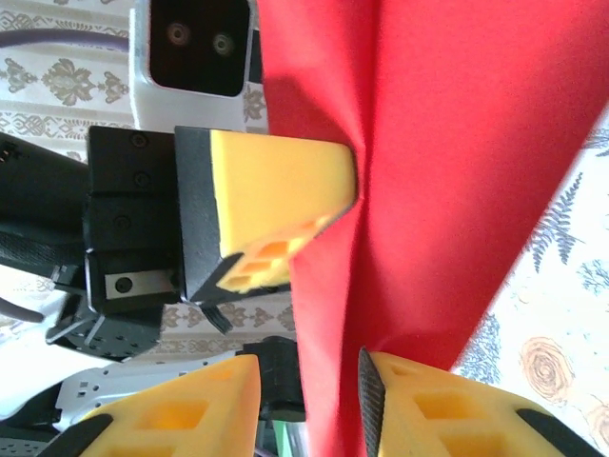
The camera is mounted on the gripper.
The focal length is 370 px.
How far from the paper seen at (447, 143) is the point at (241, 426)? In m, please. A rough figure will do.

About 0.07 m.

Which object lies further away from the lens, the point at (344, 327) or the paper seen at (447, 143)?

The point at (344, 327).

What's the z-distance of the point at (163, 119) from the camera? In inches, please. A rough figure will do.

About 6 in.

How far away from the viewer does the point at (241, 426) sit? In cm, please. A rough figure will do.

About 7 cm.

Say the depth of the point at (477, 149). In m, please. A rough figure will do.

About 0.08 m.

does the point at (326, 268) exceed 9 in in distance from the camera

No.

